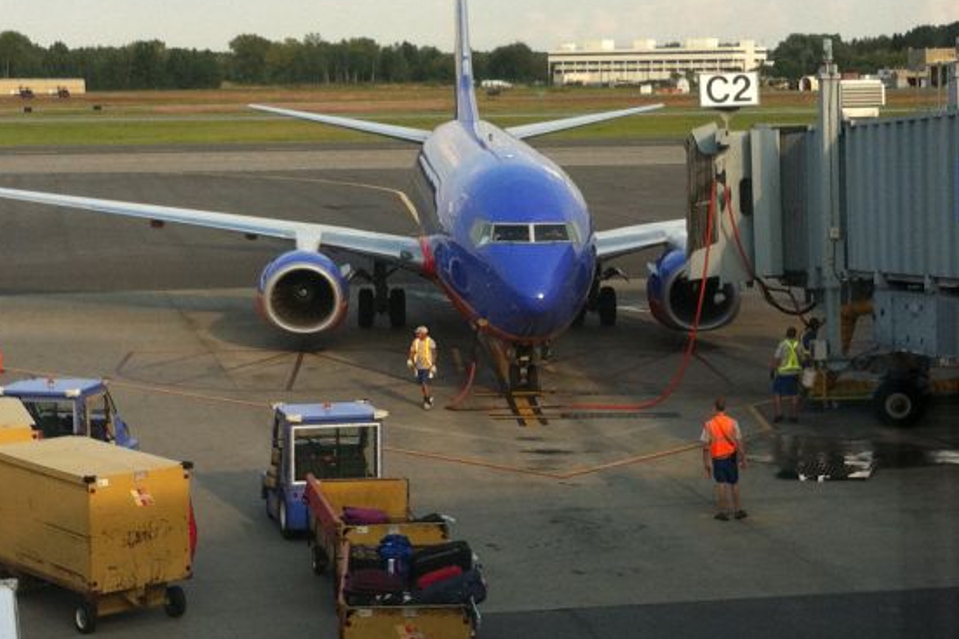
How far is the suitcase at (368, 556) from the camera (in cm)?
1635.9
